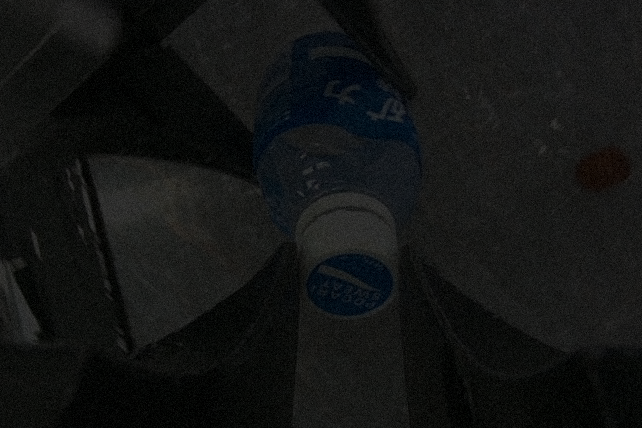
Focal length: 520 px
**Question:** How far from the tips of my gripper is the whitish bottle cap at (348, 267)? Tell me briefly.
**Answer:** From the fingertips, the distance to the whitish bottle cap at (348, 267) comes to 1.0cm.

